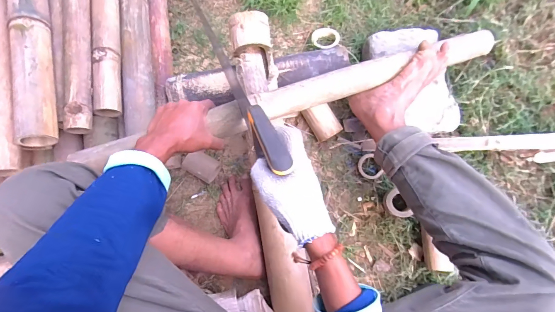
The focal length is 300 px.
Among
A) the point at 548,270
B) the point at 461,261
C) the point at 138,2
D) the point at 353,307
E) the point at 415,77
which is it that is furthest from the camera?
the point at 138,2

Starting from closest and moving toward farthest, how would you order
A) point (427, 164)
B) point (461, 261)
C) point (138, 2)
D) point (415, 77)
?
point (461, 261), point (427, 164), point (415, 77), point (138, 2)

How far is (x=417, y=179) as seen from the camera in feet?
1.751

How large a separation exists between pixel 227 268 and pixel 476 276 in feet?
1.366

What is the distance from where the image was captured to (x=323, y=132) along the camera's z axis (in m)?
0.718

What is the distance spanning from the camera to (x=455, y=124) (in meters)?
0.699

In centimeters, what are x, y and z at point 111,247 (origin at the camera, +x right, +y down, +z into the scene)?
(-18.6, 10.3, 33.7)

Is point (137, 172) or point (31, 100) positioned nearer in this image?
point (137, 172)

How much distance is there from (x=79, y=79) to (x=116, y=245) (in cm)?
43.0

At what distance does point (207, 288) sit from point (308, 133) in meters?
0.444

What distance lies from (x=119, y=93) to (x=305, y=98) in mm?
409

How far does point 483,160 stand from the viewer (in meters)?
0.708

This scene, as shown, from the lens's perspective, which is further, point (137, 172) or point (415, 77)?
point (415, 77)

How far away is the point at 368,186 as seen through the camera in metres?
0.740

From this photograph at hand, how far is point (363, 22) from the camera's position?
2.662 feet

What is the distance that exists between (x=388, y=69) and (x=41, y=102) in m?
0.682

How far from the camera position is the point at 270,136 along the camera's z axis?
1.218 ft

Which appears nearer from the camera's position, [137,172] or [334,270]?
[334,270]

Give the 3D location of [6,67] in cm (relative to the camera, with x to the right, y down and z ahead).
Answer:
(-52.8, -17.2, 58.3)

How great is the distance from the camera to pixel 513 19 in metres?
0.741

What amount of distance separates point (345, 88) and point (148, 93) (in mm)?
442

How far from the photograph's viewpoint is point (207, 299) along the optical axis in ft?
1.502

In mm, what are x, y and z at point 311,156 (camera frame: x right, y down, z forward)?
(86, 1, 758)
